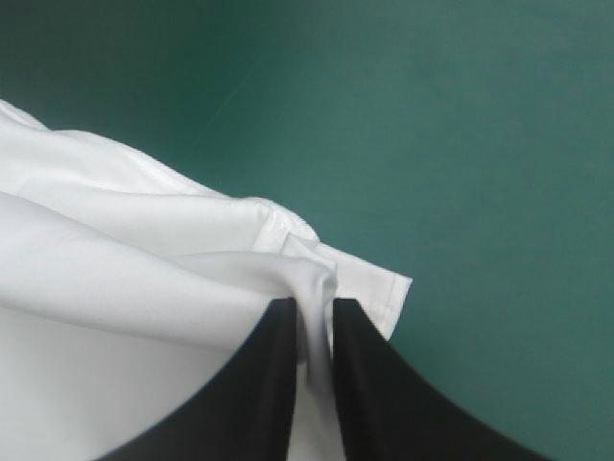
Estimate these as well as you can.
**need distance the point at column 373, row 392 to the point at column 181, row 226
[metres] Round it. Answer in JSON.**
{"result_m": 0.14}

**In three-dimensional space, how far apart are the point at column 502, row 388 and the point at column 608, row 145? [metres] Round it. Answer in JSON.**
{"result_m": 0.13}

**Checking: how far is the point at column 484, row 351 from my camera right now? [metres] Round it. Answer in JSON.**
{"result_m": 0.22}

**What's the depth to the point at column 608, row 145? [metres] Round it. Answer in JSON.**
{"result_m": 0.23}

